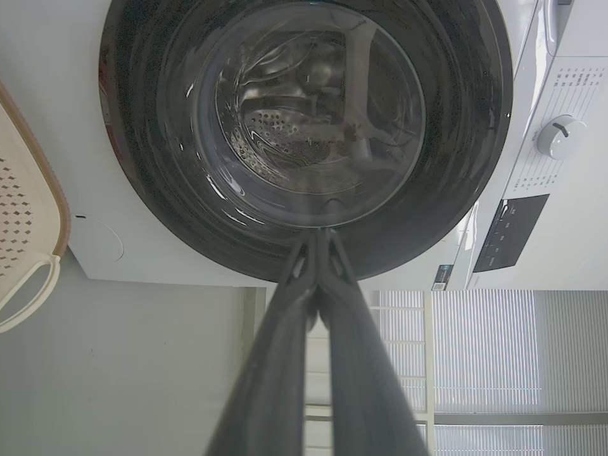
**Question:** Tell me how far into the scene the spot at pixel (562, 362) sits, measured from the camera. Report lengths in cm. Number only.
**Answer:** 145.7

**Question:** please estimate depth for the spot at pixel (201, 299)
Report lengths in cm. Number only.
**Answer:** 124.5

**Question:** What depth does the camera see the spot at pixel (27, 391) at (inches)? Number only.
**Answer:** 21.7

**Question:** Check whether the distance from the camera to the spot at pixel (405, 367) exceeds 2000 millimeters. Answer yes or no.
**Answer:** No

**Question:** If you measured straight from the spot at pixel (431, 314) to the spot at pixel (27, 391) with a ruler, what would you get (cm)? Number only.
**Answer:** 160.8

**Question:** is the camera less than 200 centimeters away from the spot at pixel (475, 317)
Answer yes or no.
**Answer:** Yes

